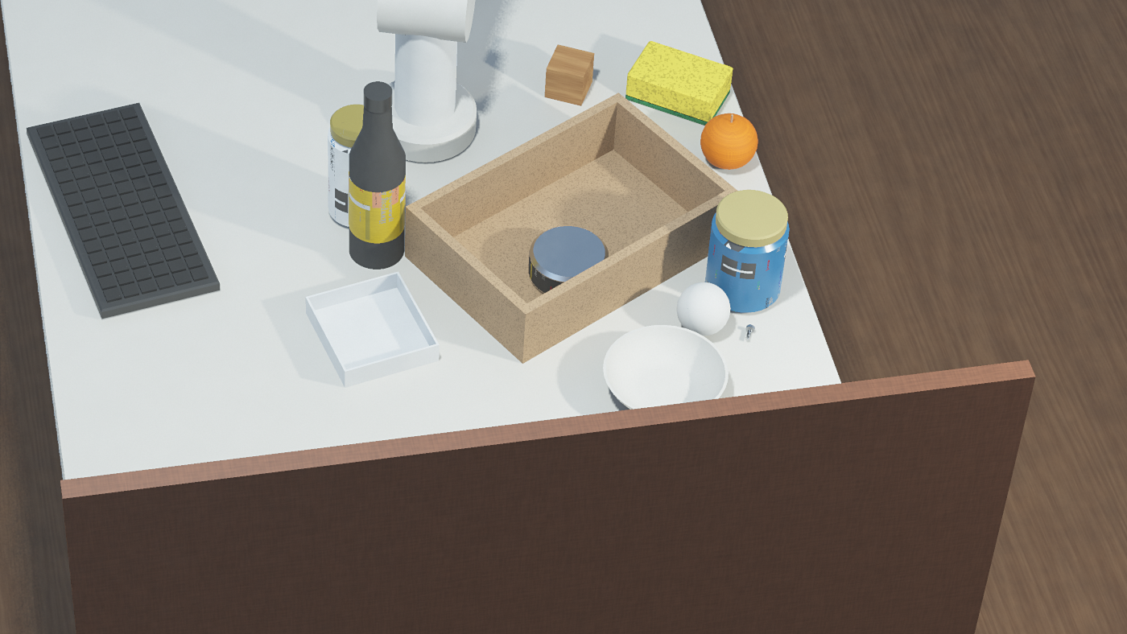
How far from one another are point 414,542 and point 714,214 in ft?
2.592

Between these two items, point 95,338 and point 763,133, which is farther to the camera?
point 763,133

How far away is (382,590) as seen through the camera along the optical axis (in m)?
2.662

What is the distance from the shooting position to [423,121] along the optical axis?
3.400m

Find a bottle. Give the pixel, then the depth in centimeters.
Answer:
(377, 185), 320.8 centimeters

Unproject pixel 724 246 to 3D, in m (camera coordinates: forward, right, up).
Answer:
(3.217, 0.169, 0.074)

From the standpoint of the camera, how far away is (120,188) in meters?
3.340

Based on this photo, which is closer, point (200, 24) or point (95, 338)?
point (95, 338)

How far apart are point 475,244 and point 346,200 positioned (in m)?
0.148

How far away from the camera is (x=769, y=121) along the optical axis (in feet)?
15.691

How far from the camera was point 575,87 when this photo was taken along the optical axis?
136.92 inches

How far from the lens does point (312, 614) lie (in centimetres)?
266.6

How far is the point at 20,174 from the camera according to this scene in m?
4.617

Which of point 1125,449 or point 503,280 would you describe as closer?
point 503,280

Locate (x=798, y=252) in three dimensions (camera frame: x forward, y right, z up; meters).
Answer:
(4.585, 0.351, 0.097)

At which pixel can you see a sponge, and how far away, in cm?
[679,83], 347.2 cm

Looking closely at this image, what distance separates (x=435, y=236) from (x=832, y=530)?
68.6cm

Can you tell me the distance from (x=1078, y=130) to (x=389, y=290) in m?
1.843

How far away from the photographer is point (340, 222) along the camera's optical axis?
3334mm
